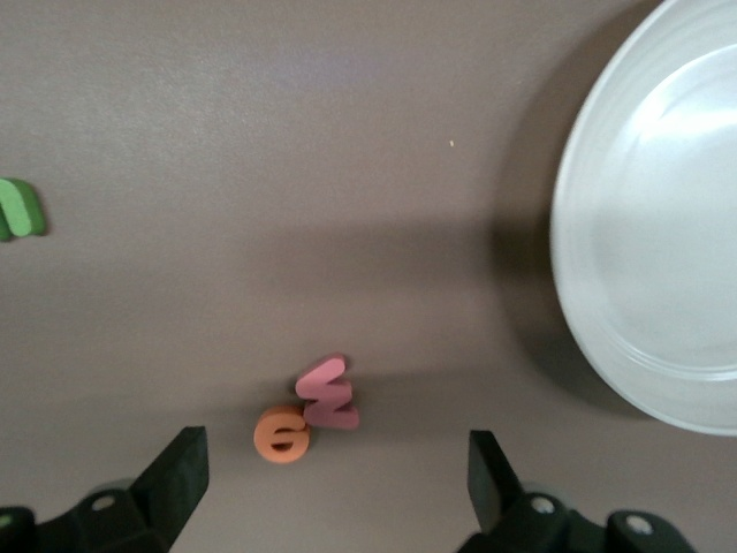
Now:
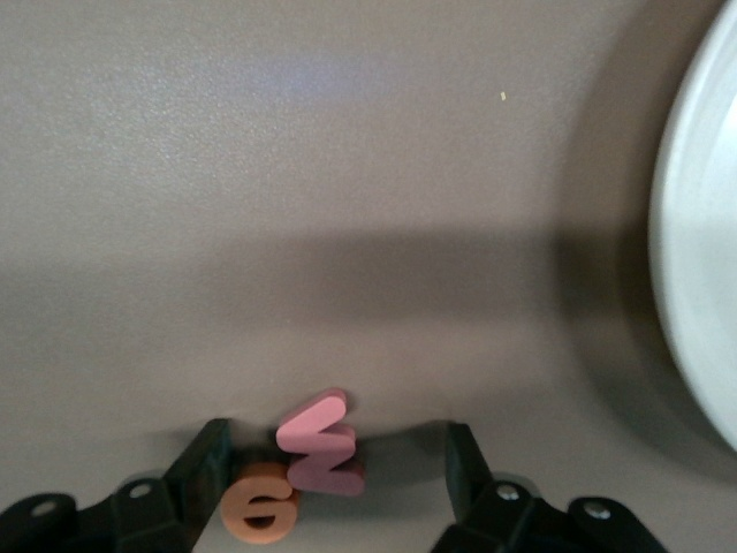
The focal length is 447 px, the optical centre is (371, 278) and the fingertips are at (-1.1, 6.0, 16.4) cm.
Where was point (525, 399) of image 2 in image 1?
[471, 353]
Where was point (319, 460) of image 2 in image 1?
[326, 404]
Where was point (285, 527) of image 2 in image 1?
[300, 450]
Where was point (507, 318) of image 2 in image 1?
[456, 292]
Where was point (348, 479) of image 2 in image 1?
[347, 417]
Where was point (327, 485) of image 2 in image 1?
[332, 422]
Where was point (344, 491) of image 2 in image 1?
[344, 425]
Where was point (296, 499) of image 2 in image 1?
[308, 429]
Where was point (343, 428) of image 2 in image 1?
[343, 380]
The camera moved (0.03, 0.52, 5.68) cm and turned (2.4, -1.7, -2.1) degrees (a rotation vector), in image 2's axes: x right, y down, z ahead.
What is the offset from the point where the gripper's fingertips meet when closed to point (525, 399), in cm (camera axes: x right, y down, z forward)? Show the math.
Same point in image 1: (471, 353)
Lens distortion: small
Corrected for the turn = (471, 353) rotated by (-2.4, 1.7, 2.1) degrees = (483, 377)
Parallax in x = 483 − 525 = -42 px
Pixels from centre = 483 − 371 = 112 px
Depth = (focal length × move right − pixels from centre × move ahead) / parallax = (447 × 0.03 − 112 × 5.68) / (-42) = (13.41 − 636.16) / (-42) = -622.75 / (-42) = 14.8 cm
Right of the camera = (x − centre x) × depth / focal length = (525 − 371) × 14.8 / 447 = 5.1 cm
Down from the camera = (y − centre y) × depth / focal length = (399 − 278) × 14.8 / 447 = 4.0 cm
From the fingertips = (right, down, depth) − fingertips = (5.1, 4.0, 14.8) − (-1.1, 6.0, 16.4) = (6.2, -2.0, -1.6) cm
Between the fingers? no
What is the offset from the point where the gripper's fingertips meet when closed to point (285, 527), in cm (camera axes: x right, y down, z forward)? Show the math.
Same point in image 1: (300, 450)
Lens distortion: small
Corrected for the turn = (300, 450) rotated by (-2.4, 1.7, 2.1) degrees = (306, 468)
Parallax in y = 468 − 527 = -59 px
Pixels from centre = 468 − 278 = 190 px
Depth = (focal length × move down − pixels from centre × move ahead) / parallax = (447 × 0.52 − 190 × 5.68) / (-59) = (232.44 − 1079.2) / (-59) = -846.76 / (-59) = 14.4 cm
Right of the camera = (x − centre x) × depth / focal length = (285 − 371) × 14.4 / 447 = -2.8 cm
Down from the camera = (y − centre y) × depth / focal length = (527 − 278) × 14.4 / 447 = 8.0 cm
From the fingertips = (right, down, depth) − fingertips = (-2.8, 8.0, 14.4) − (-1.1, 6.0, 16.4) = (-1.7, 2.0, -2.0) cm
Between the fingers? no
